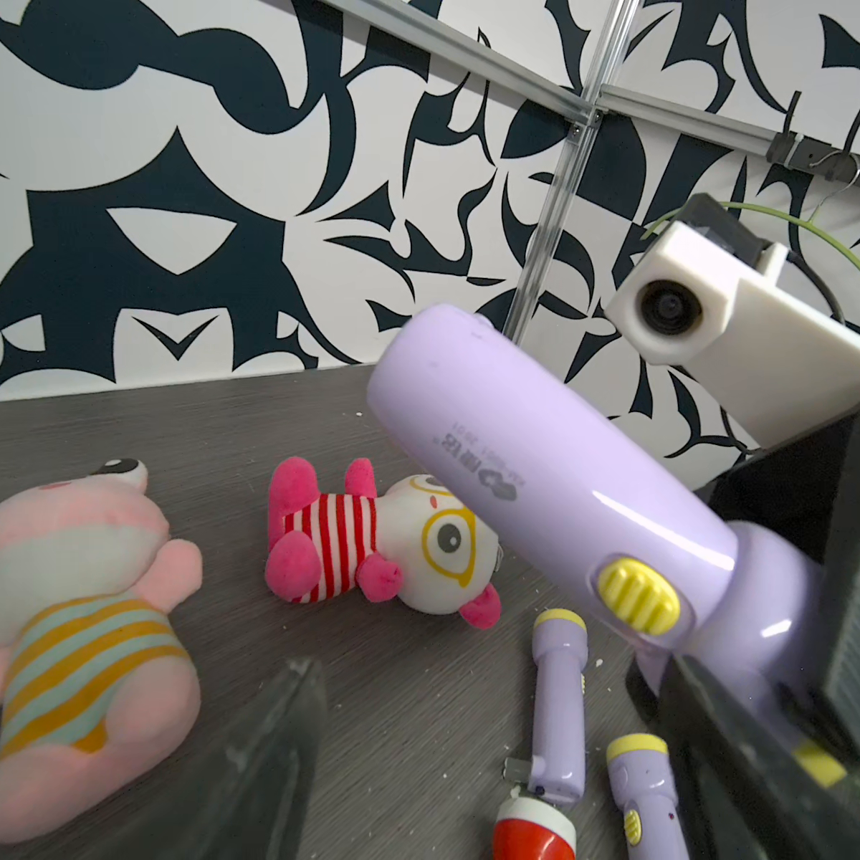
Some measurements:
> From the tips of the fingers, how far forward along the approach axis is the flashlight? Tell me briefly.
The flashlight: 2.1 centimeters.
> From the tips of the fingers, how far forward along the approach axis is the ribbed yellow switch? Tell me briefly.
The ribbed yellow switch: 0.9 centimeters.
> What lateral correction lines the TCP up with the ribbed yellow switch? Tell me briefly.
3.2 centimeters right or so.
> Is the flashlight positioned to the left or right of the gripper in this frame? Tell me briefly.
Should be right.
